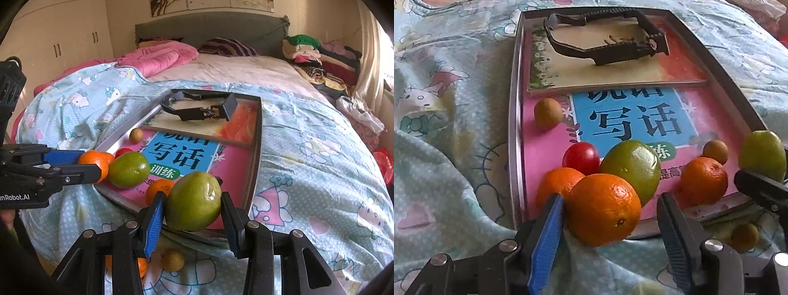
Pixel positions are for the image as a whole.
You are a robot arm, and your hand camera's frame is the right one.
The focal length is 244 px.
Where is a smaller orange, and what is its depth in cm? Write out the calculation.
Position in the image: (557, 185)
Endpoints: (536, 196), (579, 171)
Span in pixels = sqrt((579 - 536)^2 + (196 - 171)^2) = 50 px
Actual span: about 3.0 cm
Distance from the camera = focal length * actual span / span in pixels = 244 * 3.0 / 50 = 14.6 cm
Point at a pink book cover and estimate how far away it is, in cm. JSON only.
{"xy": [635, 120], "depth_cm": 22.8}
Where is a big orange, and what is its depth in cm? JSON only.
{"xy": [604, 209], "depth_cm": 11.5}
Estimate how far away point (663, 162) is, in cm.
20.4
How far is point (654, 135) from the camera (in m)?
0.221
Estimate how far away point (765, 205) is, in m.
0.134
